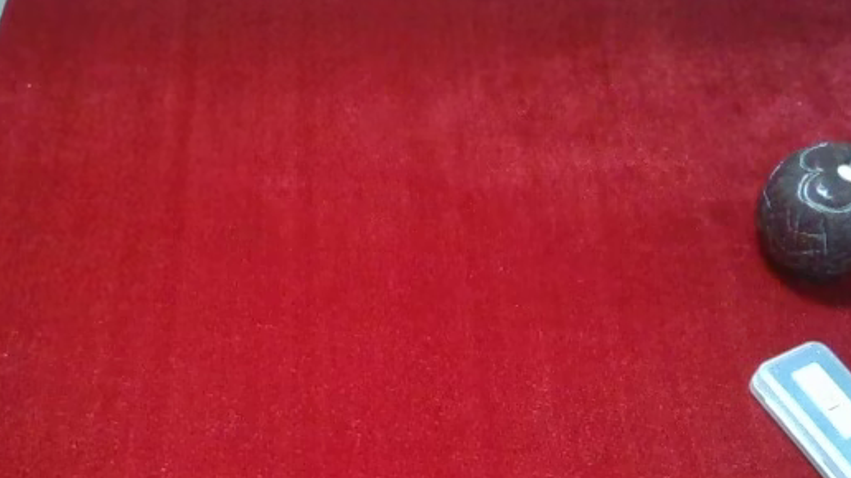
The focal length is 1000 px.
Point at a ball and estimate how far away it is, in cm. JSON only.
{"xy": [823, 213], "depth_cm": 44.9}
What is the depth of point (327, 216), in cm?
52.1
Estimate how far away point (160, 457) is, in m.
0.429
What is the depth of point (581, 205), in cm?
52.6
